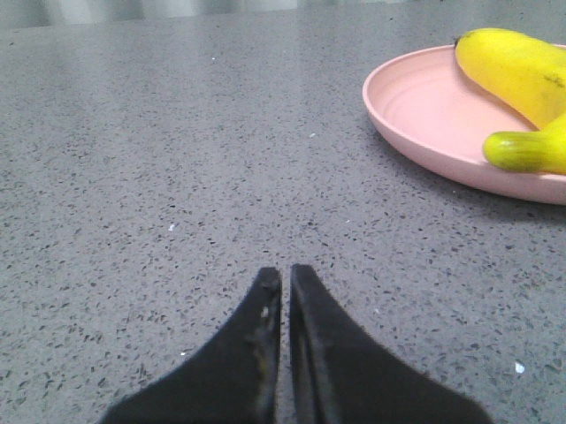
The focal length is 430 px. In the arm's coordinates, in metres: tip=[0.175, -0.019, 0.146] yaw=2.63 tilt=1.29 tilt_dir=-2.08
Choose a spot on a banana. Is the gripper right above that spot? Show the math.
Banana: at (518, 76)
Going straight down, the gripper lands at: (281, 400)
Error right in the image ≈ 0.144 m
Error up in the image ≈ 0.183 m
Image right, in the arm's axes = (cos(yaw), sin(yaw)) = (cos(2.63), sin(2.63)) = (-0.872, 0.490)
Image up, in the arm's axes = (-sin(yaw), cos(yaw)) = (-0.490, -0.872)
Move = error right × image right + error up × image up = 0.144 × (-0.872, 0.490) + 0.183 × (-0.490, -0.872) = (-0.215, -0.089) m
Goal = tip + move = (0.175, -0.019) + (-0.215, -0.089) = (-0.040, -0.108) m
Length of the move = √((-0.215)² + (-0.089)²) = 0.233 m
Lined up (within 0.02 m)? 0.233 ≥ 0.02, so no
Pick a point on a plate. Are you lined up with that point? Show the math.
Plate: at (424, 107)
Going straight down, the gripper lands at: (281, 400)
Error right in the image ≈ 0.101 m
Error up in the image ≈ 0.210 m
Image right, in the arm's axes = (cos(yaw), sin(yaw)) = (cos(2.63), sin(2.63)) = (-0.872, 0.490)
Image up, in the arm's axes = (-sin(yaw), cos(yaw)) = (-0.490, -0.872)
Move = error right × image right + error up × image up = 0.101 × (-0.872, 0.490) + 0.210 × (-0.490, -0.872) = (-0.191, -0.134) m
Goal = tip + move = (0.175, -0.019) + (-0.191, -0.134) = (-0.016, -0.153) m
Length of the move = √((-0.191)² + (-0.134)²) = 0.233 m
Lined up (within 0.02 m)? 0.233 ≥ 0.02, so no
